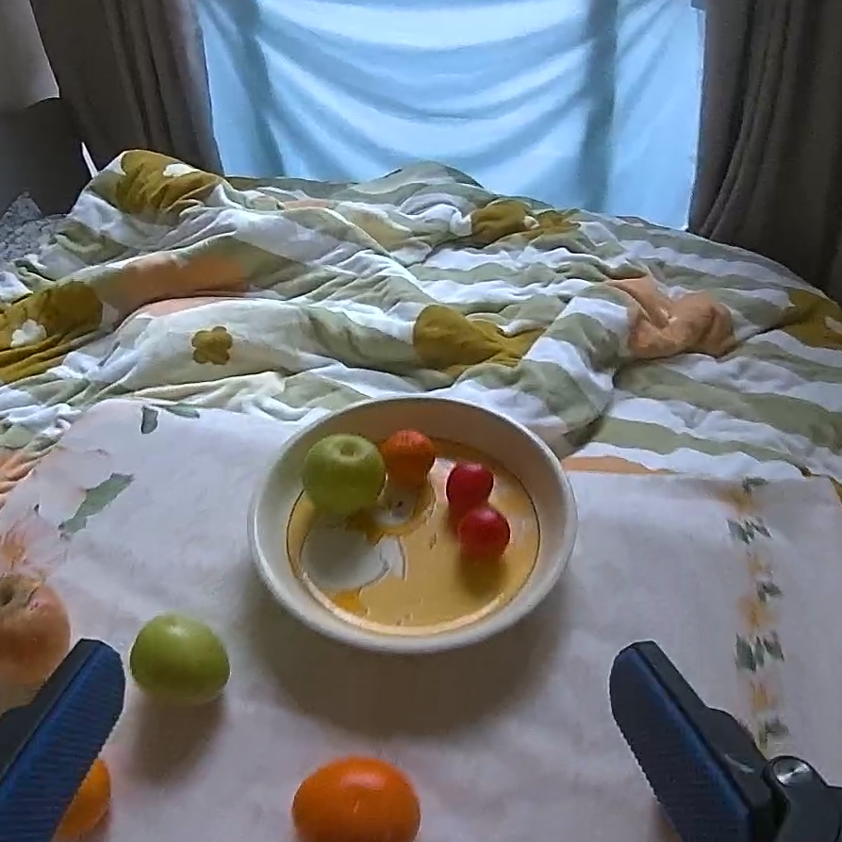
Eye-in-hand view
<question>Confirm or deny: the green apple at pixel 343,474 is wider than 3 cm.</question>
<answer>Yep</answer>
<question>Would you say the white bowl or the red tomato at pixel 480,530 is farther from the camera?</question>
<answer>The white bowl</answer>
